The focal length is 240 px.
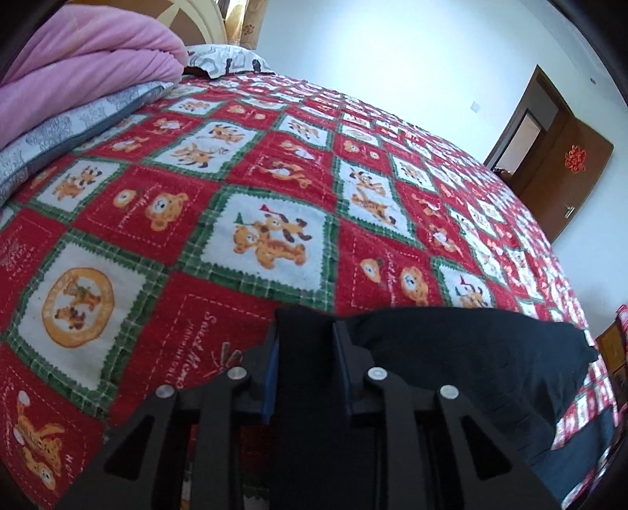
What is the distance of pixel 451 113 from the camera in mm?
1605

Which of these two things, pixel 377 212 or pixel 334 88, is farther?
pixel 334 88

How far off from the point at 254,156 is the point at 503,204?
34.39 inches

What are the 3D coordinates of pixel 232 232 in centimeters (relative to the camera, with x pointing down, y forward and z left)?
(-2.3, 15.0, 4.8)

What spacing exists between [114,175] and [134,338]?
0.526 feet

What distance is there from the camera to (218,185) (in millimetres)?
178

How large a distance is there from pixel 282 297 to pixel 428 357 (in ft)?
0.308

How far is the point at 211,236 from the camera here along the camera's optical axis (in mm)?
143

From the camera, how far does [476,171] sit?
0.880m

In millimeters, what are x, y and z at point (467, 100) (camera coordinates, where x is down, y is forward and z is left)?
(-1573, 1449, -1512)

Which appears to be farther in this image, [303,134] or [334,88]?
[334,88]

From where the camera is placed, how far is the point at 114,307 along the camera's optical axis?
94 mm

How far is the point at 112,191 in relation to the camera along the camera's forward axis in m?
0.140

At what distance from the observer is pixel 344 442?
0.075m

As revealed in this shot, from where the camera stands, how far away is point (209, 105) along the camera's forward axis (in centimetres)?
31.6

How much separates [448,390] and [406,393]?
0.015 meters

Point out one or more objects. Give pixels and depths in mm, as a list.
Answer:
- black pants (451,352): 129 mm
- bed (275,176): 211 mm

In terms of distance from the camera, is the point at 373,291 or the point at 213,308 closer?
the point at 213,308
